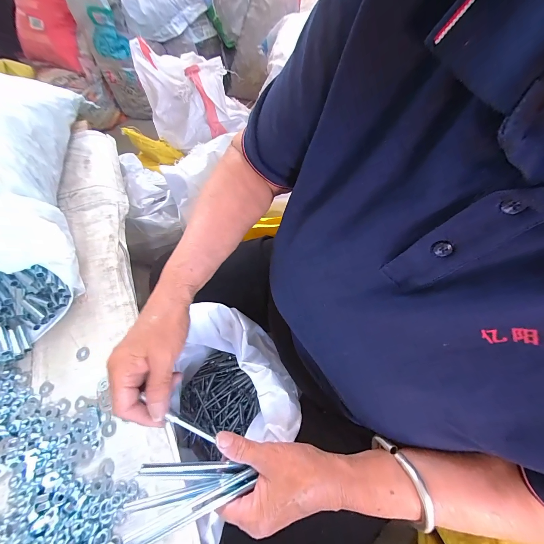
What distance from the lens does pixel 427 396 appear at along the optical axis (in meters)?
0.22

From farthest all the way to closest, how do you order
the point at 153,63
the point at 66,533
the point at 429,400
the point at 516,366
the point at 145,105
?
the point at 145,105 > the point at 153,63 > the point at 66,533 > the point at 429,400 > the point at 516,366

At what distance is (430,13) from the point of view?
149 mm

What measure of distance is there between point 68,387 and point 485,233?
1.605 ft

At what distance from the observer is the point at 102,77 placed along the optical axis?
3.630 ft

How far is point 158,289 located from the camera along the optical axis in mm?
271

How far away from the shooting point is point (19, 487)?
291mm

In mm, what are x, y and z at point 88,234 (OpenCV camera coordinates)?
(-335, -68, 463)

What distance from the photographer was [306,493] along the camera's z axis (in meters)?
0.23

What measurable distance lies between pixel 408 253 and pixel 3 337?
1.705 feet

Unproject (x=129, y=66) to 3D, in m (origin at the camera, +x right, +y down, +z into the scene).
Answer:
(-0.615, -0.889, 1.093)

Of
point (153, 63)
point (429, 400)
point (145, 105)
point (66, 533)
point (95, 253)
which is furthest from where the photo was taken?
point (145, 105)

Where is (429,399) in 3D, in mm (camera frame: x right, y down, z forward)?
(134, 109, 217)

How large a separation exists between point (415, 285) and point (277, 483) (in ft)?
0.69

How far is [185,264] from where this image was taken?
0.917 ft

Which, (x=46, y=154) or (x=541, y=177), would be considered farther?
(x=46, y=154)

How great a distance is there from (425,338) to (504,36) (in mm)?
187

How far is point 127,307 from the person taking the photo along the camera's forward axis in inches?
15.82

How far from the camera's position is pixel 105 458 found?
31.0cm

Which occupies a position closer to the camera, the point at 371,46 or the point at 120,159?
the point at 371,46

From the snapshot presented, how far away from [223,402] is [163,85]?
0.90 metres

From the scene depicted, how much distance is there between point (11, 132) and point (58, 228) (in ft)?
0.69

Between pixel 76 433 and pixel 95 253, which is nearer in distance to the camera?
pixel 76 433
